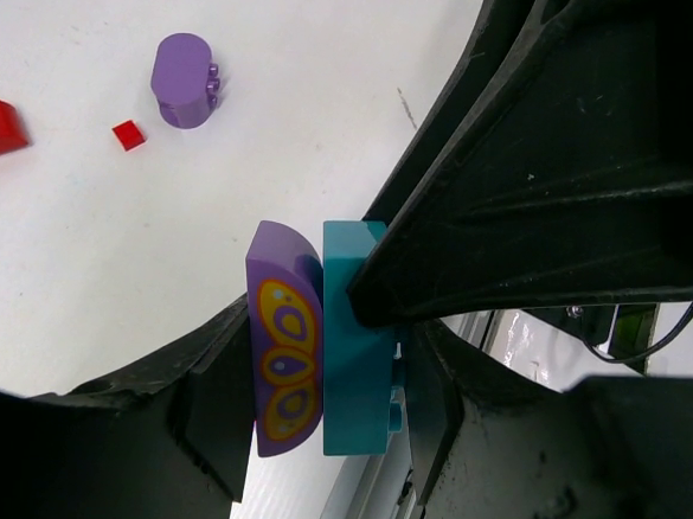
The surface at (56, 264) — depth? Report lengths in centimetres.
31.0cm.
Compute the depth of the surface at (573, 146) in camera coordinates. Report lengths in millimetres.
94mm.
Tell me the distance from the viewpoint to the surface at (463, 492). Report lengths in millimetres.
67mm.
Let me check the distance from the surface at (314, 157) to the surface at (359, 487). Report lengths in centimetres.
24.2cm.
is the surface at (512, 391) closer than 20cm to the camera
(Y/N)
Y.
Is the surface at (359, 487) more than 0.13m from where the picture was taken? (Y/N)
Y.
